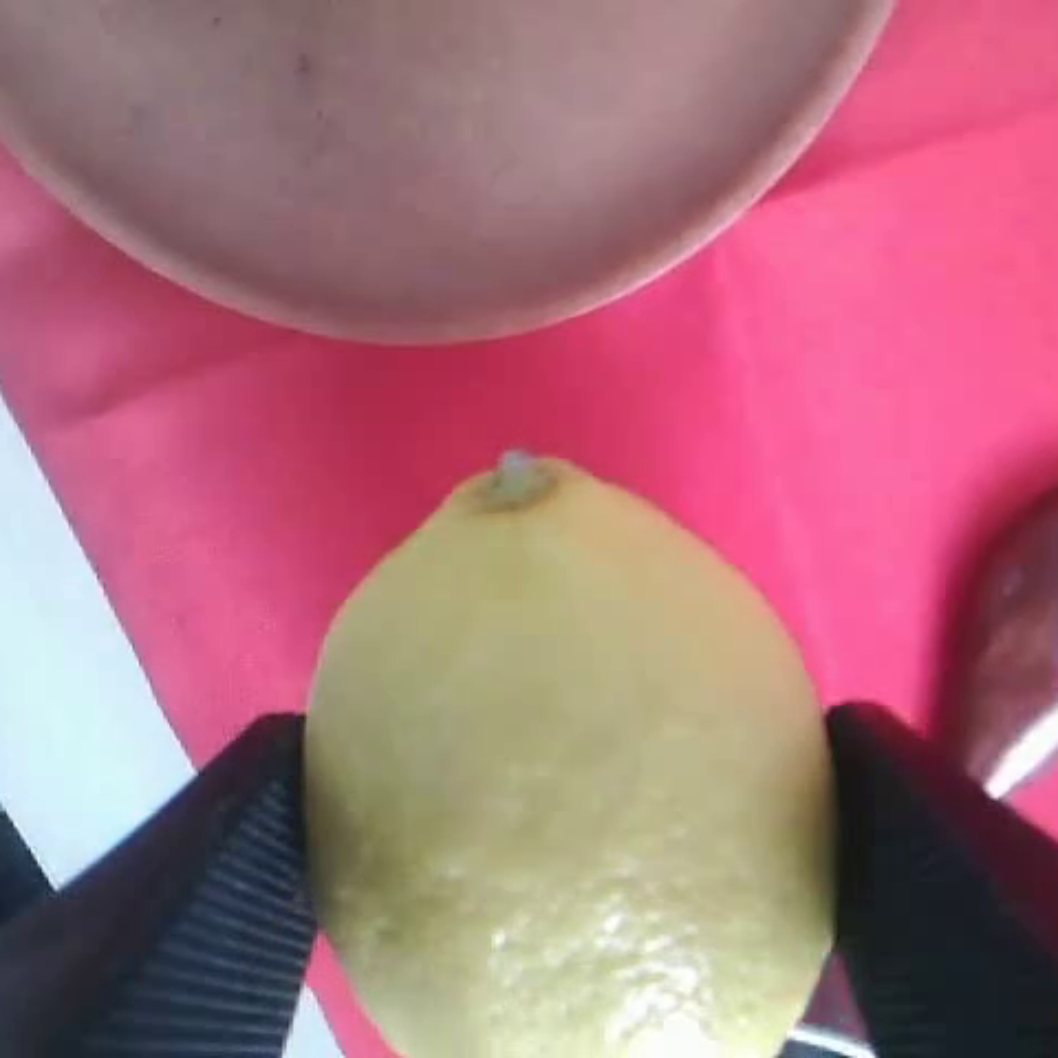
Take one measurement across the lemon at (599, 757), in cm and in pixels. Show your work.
Real span ≈ 5.1 cm
Edge pixels: (307, 757), (827, 757)
Apparent span = 827 - 307 = 520 px
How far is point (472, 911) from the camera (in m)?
0.09
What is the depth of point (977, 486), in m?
0.20
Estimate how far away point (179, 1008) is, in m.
0.08
